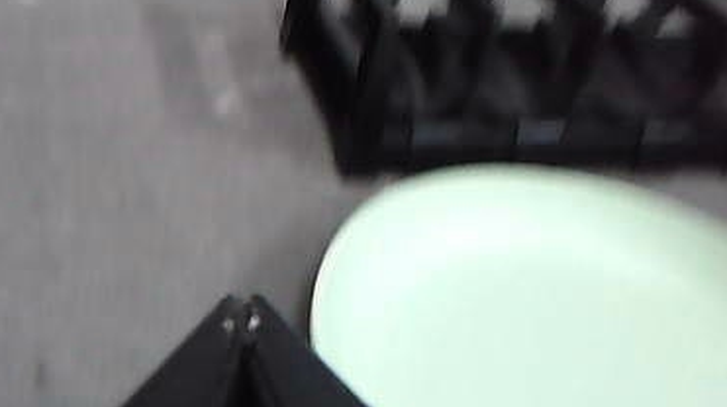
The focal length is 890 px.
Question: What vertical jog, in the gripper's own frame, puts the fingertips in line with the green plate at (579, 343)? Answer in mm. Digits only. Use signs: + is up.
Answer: -101

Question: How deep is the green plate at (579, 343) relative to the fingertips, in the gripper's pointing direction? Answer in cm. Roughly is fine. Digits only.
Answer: 15

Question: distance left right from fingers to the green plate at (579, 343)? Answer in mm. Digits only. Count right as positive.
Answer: 117

